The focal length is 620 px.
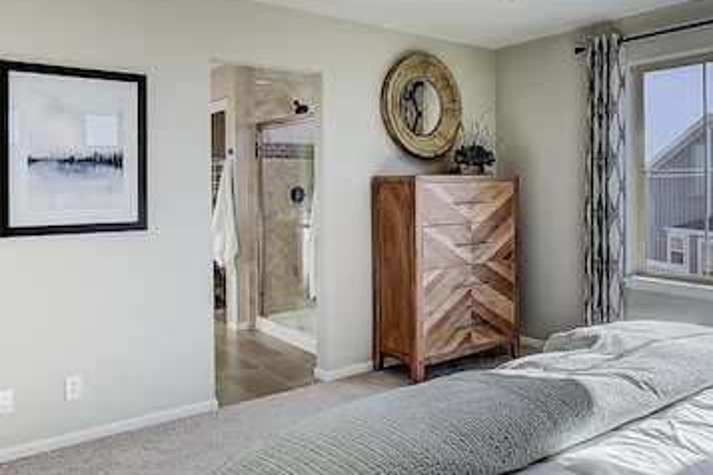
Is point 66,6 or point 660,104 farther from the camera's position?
point 660,104

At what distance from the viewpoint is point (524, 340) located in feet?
15.9

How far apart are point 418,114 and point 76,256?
8.30ft

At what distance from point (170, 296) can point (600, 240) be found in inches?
109

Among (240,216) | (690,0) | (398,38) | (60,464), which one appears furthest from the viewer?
(240,216)

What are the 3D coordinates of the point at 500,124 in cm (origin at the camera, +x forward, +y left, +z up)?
(490, -117, 92)

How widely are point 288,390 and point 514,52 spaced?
3027mm

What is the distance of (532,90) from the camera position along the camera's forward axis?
15.1ft

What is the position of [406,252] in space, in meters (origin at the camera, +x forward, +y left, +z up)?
(4.03, -0.33, -0.08)

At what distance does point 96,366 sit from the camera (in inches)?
128

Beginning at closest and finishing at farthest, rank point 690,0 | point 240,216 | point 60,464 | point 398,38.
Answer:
point 60,464
point 690,0
point 398,38
point 240,216

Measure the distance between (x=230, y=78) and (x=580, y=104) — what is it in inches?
114

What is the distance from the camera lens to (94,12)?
3.09 metres

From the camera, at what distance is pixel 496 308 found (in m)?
4.43

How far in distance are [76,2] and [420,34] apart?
2365 mm

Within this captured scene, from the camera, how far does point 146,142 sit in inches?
130

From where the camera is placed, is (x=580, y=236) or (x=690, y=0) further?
(x=580, y=236)

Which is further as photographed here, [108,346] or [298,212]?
[298,212]

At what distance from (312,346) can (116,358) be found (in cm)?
190

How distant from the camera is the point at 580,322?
4.41 meters

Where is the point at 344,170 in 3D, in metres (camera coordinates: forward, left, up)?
(4.15, 0.08, 0.46)

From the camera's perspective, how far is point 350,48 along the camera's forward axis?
13.4 ft

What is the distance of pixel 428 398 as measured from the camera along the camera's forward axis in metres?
1.61
